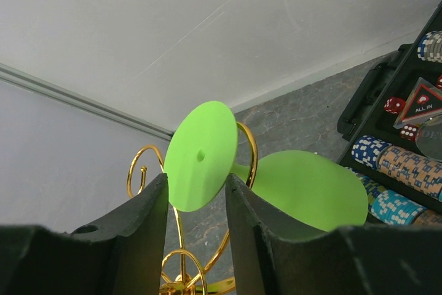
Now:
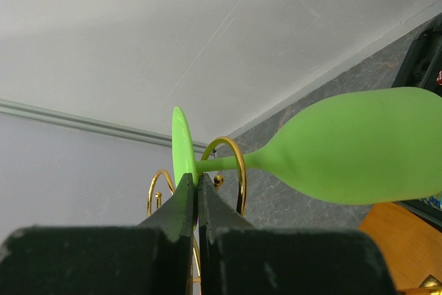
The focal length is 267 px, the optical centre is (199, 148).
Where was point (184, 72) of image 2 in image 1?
[162, 53]
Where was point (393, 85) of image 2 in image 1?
[348, 105]
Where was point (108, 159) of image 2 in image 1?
[62, 128]
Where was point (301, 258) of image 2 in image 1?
on the gripper
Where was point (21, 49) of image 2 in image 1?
out of view
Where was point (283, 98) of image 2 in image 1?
[249, 98]
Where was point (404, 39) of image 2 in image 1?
[362, 67]
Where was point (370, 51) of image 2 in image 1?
[334, 71]
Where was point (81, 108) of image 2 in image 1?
[39, 69]
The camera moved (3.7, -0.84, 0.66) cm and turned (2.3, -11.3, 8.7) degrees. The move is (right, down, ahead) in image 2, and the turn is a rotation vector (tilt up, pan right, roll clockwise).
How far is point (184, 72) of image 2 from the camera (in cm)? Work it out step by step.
In image 1: (162, 53)
Lens distortion: small
With the camera's turn undone = (162, 53) rotated by (-2.3, 11.3, -8.7) degrees = (202, 69)
Disparity in x = 202 − 184 = 18 px
Pixels from centre = 202 − 199 = 3 px
Depth = (focal length × move right − pixels from centre × move ahead) ÷ disparity = (267 × 3.7 − 3 × 0.66) ÷ 18 = (987.9 − 1.98) ÷ 18 = 985.92 ÷ 18 = 54.8 cm
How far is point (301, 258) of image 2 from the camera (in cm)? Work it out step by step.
In image 1: it moves with the camera, so can't triangulate
Depth ≈ 3.2 cm
